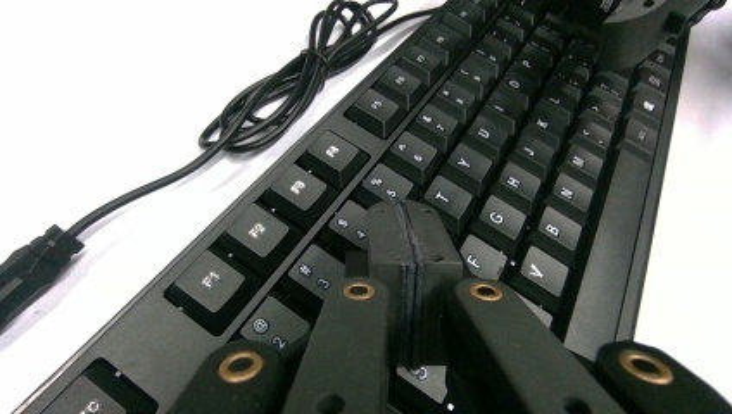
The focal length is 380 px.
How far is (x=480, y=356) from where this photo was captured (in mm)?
56

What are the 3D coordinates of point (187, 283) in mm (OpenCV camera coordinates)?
(-47, 20, 99)

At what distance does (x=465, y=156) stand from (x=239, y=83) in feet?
0.35

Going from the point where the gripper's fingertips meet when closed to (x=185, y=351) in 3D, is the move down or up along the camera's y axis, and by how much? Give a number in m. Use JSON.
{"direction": "down", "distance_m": 0.029}

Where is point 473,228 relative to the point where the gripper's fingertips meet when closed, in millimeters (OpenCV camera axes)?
(26, 0, 11)

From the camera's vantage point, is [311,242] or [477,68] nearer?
[311,242]

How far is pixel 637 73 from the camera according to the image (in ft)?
0.64

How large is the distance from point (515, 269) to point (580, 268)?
25 millimetres

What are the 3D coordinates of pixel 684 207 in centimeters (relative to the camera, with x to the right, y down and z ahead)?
(14.6, 0.0, 17.0)

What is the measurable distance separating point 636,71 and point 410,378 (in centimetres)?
20.3

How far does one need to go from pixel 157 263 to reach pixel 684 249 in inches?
8.12

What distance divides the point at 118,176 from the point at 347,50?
11.4 cm

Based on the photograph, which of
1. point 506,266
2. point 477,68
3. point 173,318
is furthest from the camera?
point 477,68

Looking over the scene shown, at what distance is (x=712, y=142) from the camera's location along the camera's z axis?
198mm

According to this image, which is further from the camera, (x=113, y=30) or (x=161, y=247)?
(x=113, y=30)

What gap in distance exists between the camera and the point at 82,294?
0.11 m

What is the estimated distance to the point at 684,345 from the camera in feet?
0.44

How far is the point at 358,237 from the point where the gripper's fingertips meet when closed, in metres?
0.01

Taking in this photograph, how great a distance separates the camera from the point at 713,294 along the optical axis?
14.8 cm

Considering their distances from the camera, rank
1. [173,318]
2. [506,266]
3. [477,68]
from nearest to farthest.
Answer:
[173,318], [506,266], [477,68]

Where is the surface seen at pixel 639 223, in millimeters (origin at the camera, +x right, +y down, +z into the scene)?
(103, 6, 141)

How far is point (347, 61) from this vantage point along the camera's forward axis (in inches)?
7.21

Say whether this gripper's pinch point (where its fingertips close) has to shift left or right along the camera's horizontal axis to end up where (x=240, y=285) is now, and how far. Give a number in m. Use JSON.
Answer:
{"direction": "left", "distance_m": 0.043}

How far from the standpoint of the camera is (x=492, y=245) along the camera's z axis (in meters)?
0.12

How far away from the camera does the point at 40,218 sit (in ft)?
0.40

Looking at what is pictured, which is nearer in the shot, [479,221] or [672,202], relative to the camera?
[479,221]
